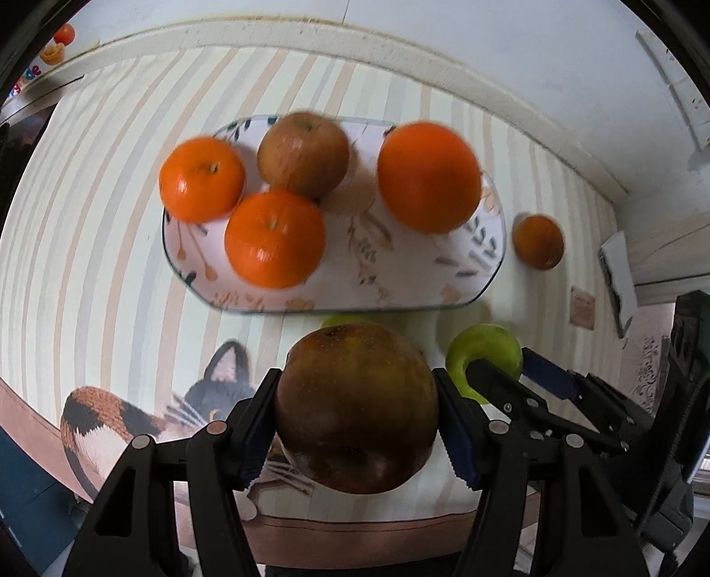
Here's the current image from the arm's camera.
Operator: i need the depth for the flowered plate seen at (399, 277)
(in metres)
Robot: 0.212
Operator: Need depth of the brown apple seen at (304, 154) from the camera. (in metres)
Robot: 0.151
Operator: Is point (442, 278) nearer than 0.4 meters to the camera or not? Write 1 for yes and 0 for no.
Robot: 1
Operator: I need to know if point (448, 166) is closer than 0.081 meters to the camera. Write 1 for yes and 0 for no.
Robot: 0
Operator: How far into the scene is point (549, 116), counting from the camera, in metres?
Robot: 0.255
